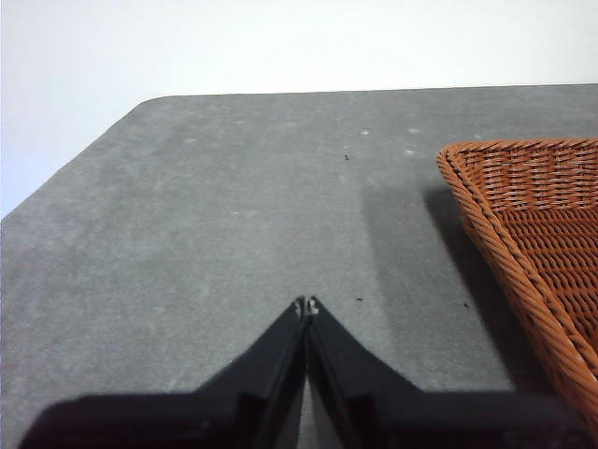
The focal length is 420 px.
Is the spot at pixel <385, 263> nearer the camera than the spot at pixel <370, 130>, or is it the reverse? spot at pixel <385, 263>
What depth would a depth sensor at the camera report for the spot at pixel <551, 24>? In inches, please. 27.2
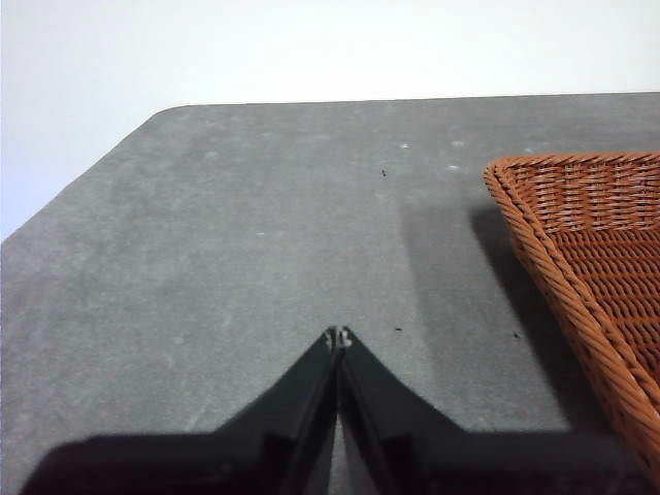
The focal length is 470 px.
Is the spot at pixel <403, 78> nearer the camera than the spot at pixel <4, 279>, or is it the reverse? spot at pixel <4, 279>
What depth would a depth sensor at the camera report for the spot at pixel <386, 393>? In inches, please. 3.6
